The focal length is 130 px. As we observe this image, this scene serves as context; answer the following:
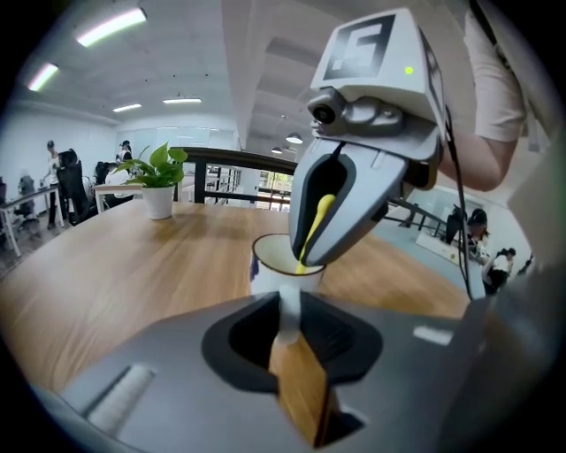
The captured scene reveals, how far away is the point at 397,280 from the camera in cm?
27.6

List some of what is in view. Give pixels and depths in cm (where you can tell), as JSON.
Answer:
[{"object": "cup", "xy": [278, 266]}, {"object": "brush", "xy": [325, 203], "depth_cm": 10.5}]

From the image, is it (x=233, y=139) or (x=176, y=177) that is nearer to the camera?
(x=176, y=177)

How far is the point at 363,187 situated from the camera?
81mm

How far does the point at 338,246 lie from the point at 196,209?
0.566 metres

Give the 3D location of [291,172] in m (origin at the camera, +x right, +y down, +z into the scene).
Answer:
(0.028, -0.338, 0.796)

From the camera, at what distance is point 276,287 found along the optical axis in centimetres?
10.5

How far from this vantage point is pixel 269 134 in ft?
17.395

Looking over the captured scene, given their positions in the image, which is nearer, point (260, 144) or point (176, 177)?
point (176, 177)

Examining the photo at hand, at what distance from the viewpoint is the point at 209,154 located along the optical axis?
60.9cm

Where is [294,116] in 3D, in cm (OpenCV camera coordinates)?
(26.0, -397.7, 401.6)

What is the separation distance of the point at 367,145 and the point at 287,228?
404mm

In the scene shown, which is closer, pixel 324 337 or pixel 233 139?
pixel 324 337

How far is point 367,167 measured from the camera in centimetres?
8.0

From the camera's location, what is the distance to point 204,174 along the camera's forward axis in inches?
25.72

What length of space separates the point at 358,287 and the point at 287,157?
22.397 ft

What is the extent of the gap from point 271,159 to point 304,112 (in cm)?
468.6

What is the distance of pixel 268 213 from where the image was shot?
60.7cm
